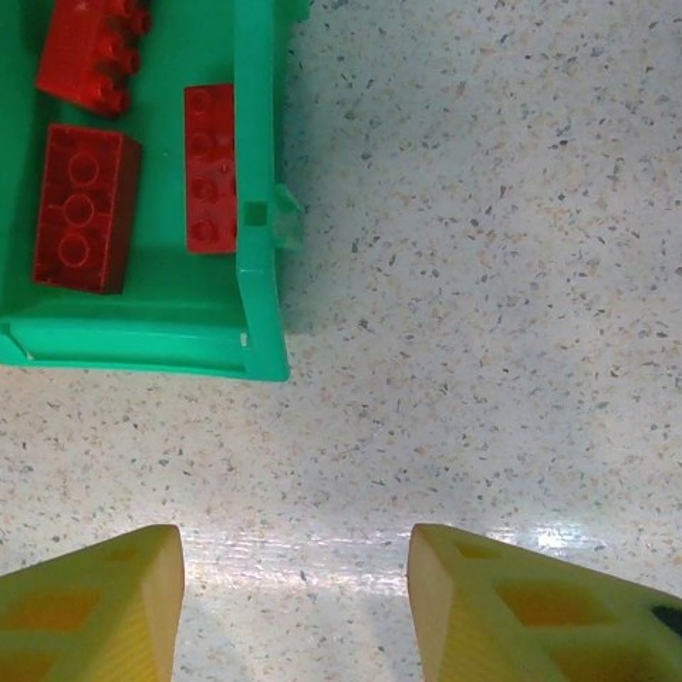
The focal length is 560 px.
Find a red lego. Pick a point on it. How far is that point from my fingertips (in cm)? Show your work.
Where the fingertips would meet: pixel (294, 553), depth ≈ 9.3 cm
Red lego: pixel (93, 164), depth ≈ 22.0 cm
Forward = object depth − fingertip depth = 22.0 − 9.3 = 12.7 cm
Right of the fingertips ≈ -7.8 cm
Down from the fingertips ≈ -10.7 cm
Distance = √(forward² + right² + down²) = √(12.7² + (-7.8)² + (-10.7)²) = 18.3 cm
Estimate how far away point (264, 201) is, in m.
0.156
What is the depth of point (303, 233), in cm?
22.6
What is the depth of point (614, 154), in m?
0.208
